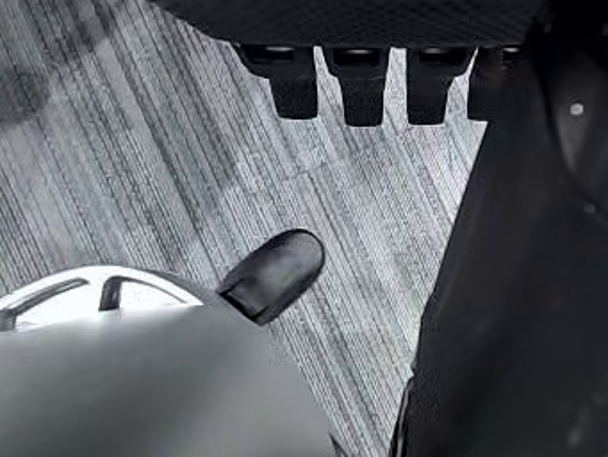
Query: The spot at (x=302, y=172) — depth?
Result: It's 63.4 centimeters away.
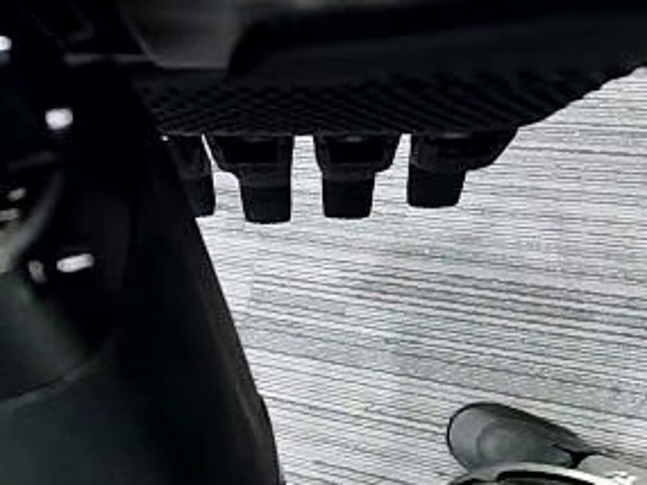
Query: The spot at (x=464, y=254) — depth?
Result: It's 67.4 centimeters away.
